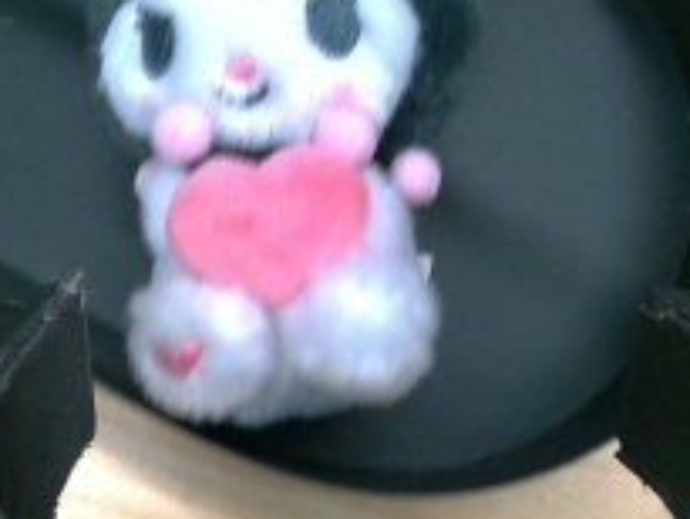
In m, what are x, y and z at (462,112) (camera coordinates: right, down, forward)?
(0.027, -0.034, 0.176)

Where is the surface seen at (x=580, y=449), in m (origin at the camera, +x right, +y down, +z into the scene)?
(0.045, 0.036, 0.141)

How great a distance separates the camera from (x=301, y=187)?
4.61 inches

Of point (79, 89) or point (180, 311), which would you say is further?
point (79, 89)

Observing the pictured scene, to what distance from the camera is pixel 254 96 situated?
0.125 metres

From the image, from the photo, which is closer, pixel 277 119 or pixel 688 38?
pixel 277 119

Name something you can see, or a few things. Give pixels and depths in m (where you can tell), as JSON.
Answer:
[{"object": "small plush toy", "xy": [274, 183]}, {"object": "black oval tray", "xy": [624, 82], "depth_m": 0.181}]

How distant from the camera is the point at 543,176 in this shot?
0.175 m

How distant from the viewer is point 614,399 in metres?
0.156

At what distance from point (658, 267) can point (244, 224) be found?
0.344ft

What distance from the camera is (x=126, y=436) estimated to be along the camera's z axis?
153 mm

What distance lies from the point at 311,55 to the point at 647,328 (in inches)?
2.72

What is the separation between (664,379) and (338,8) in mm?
78

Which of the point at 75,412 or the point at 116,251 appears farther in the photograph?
the point at 116,251

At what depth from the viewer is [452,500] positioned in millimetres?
158

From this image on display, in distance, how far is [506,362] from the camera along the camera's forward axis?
164 millimetres

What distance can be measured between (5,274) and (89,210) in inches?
0.90

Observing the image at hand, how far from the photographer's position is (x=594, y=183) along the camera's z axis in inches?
6.90
